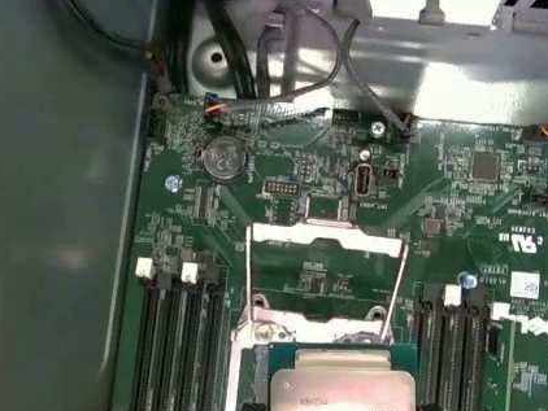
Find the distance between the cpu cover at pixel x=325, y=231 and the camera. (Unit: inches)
Maybe 7.6 in.
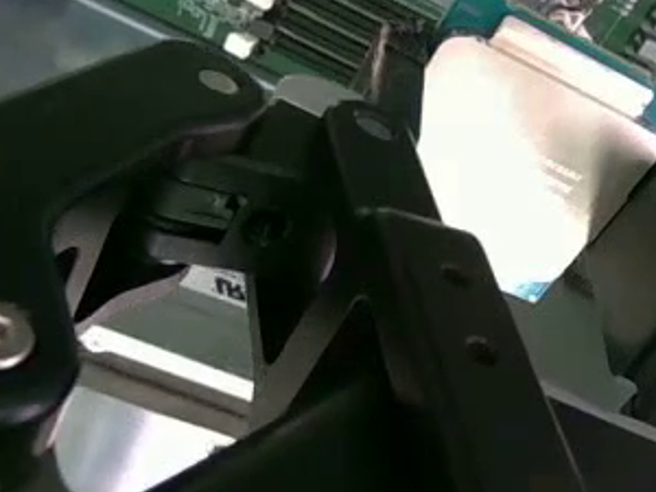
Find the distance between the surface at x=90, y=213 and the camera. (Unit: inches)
Maybe 3.5 in.
